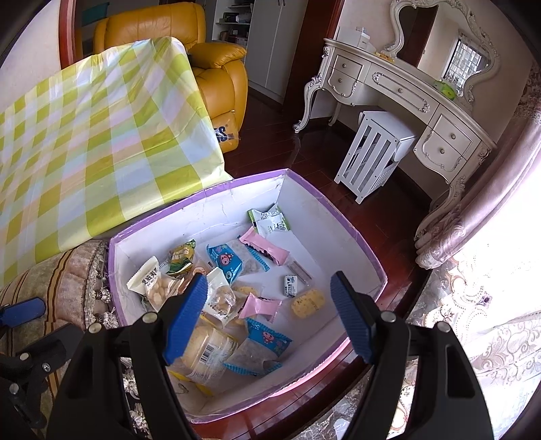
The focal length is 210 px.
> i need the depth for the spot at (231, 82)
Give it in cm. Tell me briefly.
About 91.7 cm from the camera.
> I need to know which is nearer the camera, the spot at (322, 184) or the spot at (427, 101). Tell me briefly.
It looks like the spot at (427, 101) is nearer.
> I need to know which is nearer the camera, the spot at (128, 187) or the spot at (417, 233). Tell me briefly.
the spot at (128, 187)
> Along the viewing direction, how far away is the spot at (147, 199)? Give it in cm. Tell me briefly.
Roughly 23.1 cm from the viewpoint.
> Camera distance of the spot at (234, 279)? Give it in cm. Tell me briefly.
30.8 cm, roughly.
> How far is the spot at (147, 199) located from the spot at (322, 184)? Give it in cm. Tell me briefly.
Close to 112.1 cm.
